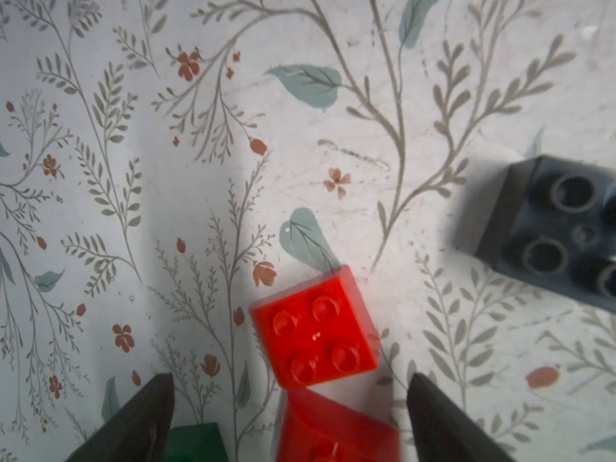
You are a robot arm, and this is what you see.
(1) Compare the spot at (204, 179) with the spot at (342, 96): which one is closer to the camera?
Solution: the spot at (342, 96)
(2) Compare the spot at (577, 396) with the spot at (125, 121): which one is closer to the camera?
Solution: the spot at (577, 396)
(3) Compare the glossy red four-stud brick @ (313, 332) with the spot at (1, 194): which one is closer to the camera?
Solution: the glossy red four-stud brick @ (313, 332)
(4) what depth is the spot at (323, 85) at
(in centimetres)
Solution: around 10.9 cm
